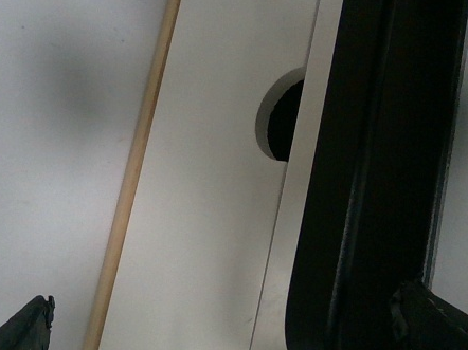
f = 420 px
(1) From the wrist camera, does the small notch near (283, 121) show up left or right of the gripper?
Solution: right
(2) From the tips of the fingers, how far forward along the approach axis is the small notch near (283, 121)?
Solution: 0.088m
